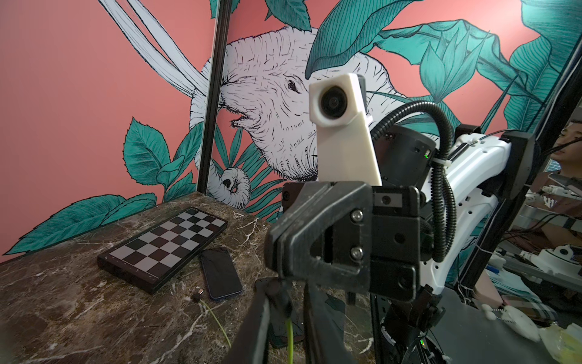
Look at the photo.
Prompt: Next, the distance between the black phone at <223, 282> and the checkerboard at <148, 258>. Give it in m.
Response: Roughly 0.169 meters

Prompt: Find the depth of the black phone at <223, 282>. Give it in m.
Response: Roughly 0.466 meters

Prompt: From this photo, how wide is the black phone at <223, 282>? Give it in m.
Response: Roughly 0.070 meters

